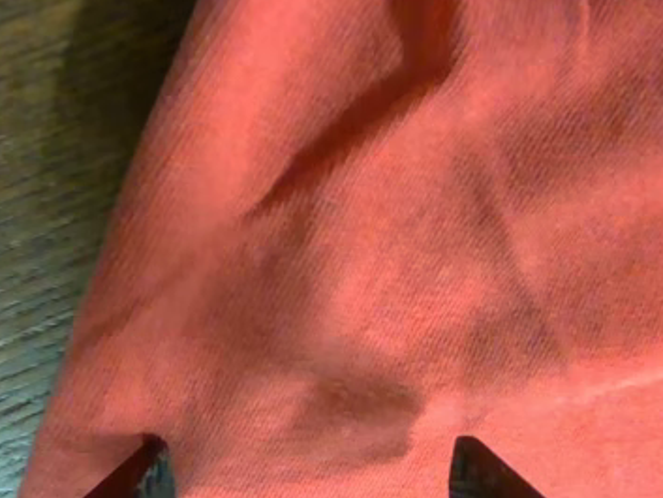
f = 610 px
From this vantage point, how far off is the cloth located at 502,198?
9.7 cm
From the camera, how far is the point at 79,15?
7.5 cm
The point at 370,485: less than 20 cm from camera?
yep
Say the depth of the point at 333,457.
10.4 cm
